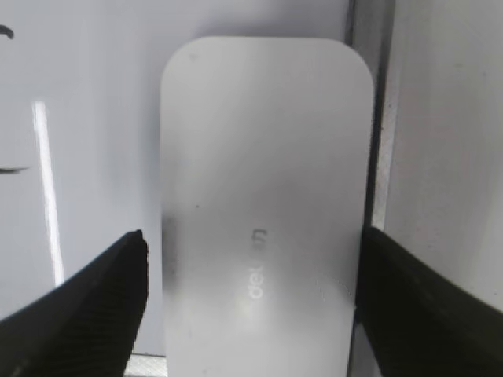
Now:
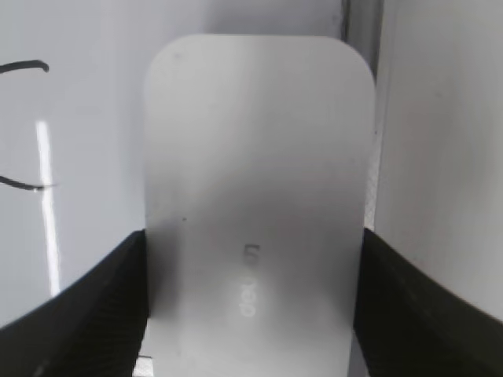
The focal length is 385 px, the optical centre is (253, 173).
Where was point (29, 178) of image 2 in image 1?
[2, 162]
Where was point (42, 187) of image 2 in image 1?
[17, 171]
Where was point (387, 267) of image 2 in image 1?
on the gripper
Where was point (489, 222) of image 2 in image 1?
out of view
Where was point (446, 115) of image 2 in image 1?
[467, 85]
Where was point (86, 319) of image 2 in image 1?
on the gripper
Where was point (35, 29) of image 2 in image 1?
out of view
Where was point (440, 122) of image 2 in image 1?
[461, 94]
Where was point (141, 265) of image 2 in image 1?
on the gripper
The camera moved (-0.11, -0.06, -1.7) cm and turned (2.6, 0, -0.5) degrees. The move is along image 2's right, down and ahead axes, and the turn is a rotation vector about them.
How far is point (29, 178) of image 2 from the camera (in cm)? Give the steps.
In image 1: (2, 162)
Lens distortion: small
Corrected for the turn = (2, 162) rotated by (-2.6, 0, 0.5) degrees = (2, 177)
Parallax in x = 2 - 29 = -27 px
Pixels from centre = 2 - 253 = -251 px
Depth = (focal length · move right - pixels from centre · move ahead) / parallax = (385 · (-0.11) - (-251) · (-1.7)) / (-27) = (-42.35 - 426.7) / (-27) = -469.05 / (-27) = 17.4 cm
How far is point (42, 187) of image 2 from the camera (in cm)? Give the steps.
In image 1: (17, 171)
Lens distortion: small
Corrected for the turn = (17, 171) rotated by (-2.6, 0, 0.5) degrees = (17, 186)
Parallax in x = 17 - 42 = -25 px
Pixels from centre = 17 - 253 = -236 px
Depth = (focal length · move right - pixels from centre · move ahead) / parallax = (385 · (-0.11) - (-236) · (-1.7)) / (-25) = (-42.35 - 401.2) / (-25) = -443.55 / (-25) = 17.7 cm
